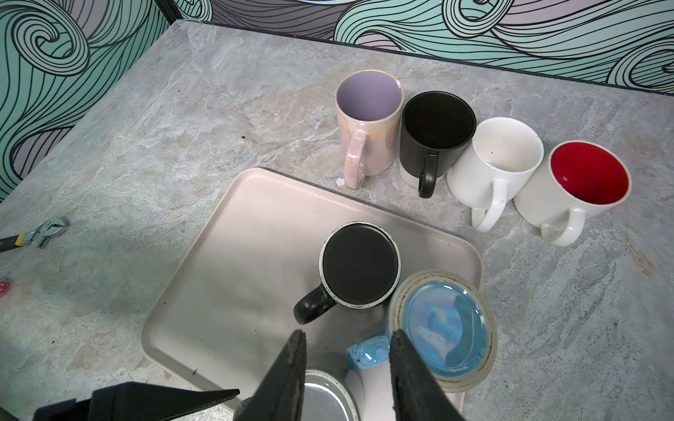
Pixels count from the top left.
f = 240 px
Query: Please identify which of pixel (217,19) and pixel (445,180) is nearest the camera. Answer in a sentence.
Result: Pixel (445,180) is closest.
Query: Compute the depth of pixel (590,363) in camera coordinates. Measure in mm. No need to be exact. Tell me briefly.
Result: About 268 millimetres from the camera.
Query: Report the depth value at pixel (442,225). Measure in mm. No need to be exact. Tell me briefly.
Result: 347 millimetres.
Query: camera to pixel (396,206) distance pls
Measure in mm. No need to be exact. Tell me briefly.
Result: About 363 millimetres from the camera.
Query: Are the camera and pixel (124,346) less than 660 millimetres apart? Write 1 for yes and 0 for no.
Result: 1
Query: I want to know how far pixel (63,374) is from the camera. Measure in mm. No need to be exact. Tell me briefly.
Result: Maybe 291 millimetres.
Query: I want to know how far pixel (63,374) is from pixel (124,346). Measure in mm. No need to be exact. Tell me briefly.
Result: Estimated: 72 millimetres.
